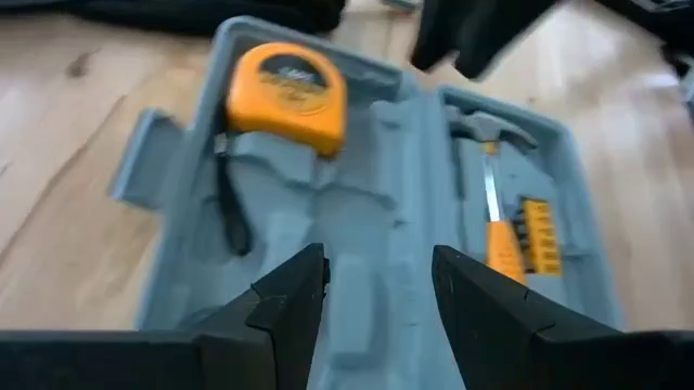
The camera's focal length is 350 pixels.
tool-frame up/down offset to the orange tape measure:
up 42 mm
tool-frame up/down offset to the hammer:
up 17 mm
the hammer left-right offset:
right 87 mm
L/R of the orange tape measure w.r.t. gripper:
left
